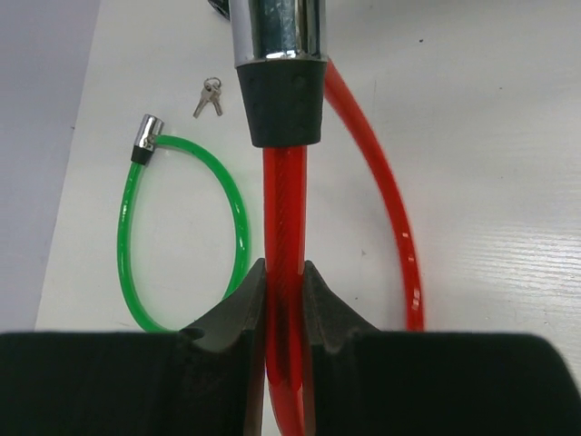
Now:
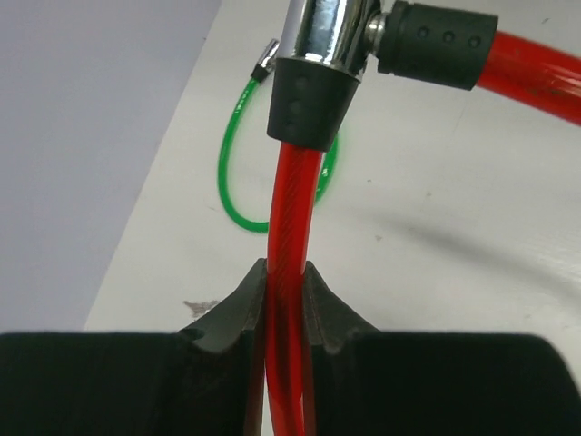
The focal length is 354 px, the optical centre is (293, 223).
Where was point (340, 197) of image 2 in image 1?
hidden
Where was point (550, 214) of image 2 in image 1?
[499, 250]
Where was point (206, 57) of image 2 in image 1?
[79, 150]
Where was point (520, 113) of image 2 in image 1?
[429, 144]
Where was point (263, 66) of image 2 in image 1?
[142, 146]
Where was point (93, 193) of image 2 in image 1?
out of view
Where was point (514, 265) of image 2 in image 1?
[481, 319]
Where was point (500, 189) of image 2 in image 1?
[437, 232]
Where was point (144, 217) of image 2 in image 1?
hidden
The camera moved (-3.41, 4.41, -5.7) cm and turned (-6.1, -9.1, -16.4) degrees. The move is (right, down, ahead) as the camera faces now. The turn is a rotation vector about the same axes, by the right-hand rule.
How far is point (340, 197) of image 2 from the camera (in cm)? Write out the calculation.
Same point in image 1: hidden, so can't triangulate
Estimated depth ≈ 37.5 cm
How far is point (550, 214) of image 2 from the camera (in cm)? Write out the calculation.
Same point in image 1: (499, 250)
Lens distortion: small
Without the rotation = (499, 250) rotated by (6.1, 9.1, 16.4) degrees = (566, 285)
Parallax in y = 285 - 214 = 71 px
Pixels from centre = 285 - 223 = 62 px
Depth = (focal length * move down - pixels from centre * move ahead) / parallax = (354 * 4.41 - 62 * (-5.7)) / 71 = (1561.14 - (-353.4)) / 71 = 1914.54 / 71 = 27.0 cm
